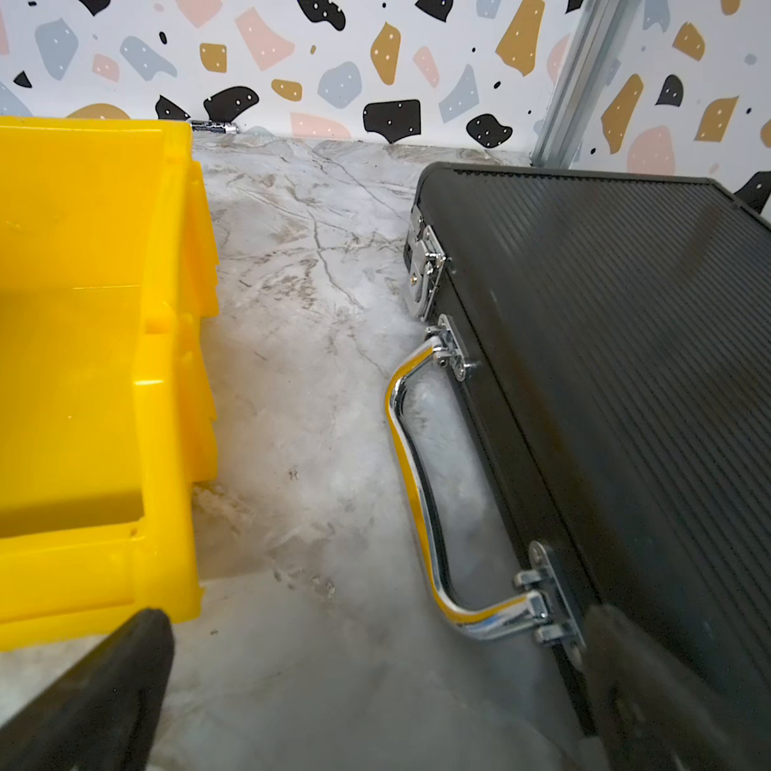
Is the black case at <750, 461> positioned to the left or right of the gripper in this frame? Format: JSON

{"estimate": "right"}

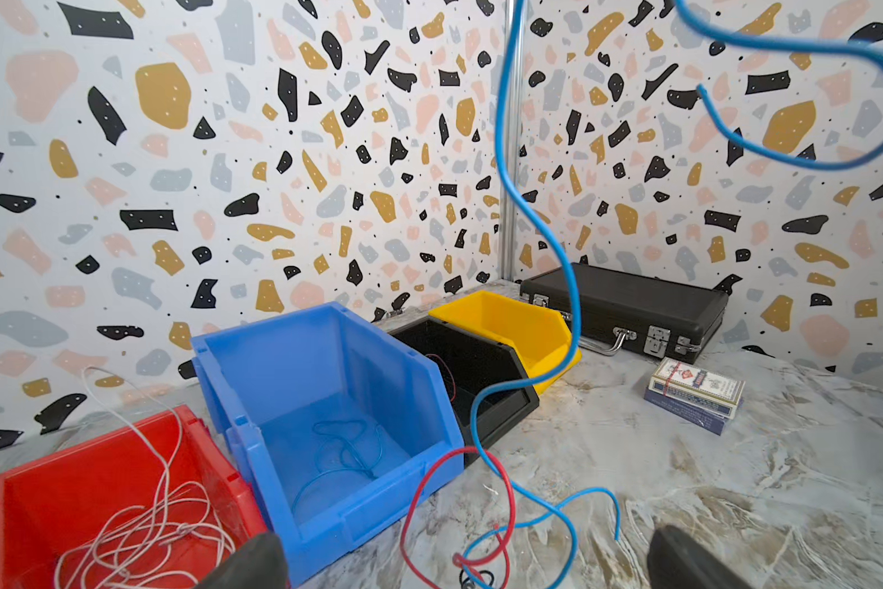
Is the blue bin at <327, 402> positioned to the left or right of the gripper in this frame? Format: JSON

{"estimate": "left"}

